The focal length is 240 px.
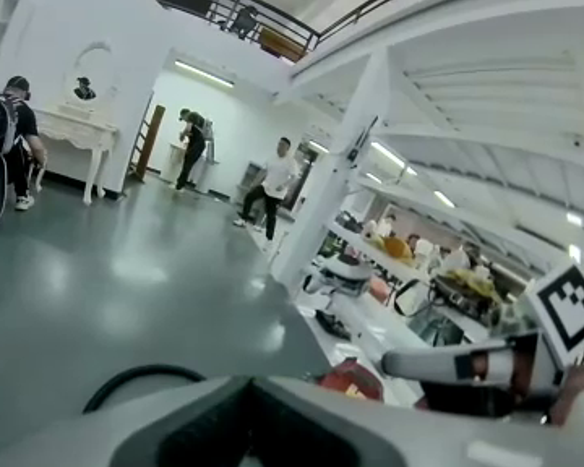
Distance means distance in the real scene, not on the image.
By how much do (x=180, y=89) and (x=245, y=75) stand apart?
1266 mm

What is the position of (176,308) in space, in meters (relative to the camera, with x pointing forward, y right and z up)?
(1.245, -0.653, -0.430)

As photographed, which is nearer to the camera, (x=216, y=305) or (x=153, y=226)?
(x=216, y=305)

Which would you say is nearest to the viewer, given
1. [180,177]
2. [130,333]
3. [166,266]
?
[130,333]

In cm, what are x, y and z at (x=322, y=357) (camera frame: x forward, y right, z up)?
(148.2, 21.4, -79.6)

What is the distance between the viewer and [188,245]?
214.6cm

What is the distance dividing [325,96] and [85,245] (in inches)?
174.85

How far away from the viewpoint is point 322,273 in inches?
75.32

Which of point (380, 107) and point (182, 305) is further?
point (380, 107)

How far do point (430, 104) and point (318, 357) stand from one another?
3.168 metres

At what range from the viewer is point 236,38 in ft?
11.576

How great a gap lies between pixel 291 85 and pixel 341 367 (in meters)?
4.455

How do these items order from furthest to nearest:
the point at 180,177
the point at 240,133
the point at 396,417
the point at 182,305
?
1. the point at 240,133
2. the point at 180,177
3. the point at 182,305
4. the point at 396,417

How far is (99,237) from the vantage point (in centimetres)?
148.1

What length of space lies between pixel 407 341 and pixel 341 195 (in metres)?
1.238

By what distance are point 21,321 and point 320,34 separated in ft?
17.754

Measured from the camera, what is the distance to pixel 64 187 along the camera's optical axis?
6.325ft

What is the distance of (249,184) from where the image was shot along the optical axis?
17.872ft

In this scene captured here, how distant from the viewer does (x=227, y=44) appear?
11.682ft

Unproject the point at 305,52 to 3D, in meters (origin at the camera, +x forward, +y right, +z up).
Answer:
(3.950, 0.352, 3.236)

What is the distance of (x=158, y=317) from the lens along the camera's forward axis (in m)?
1.108

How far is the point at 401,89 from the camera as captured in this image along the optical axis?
2573 millimetres
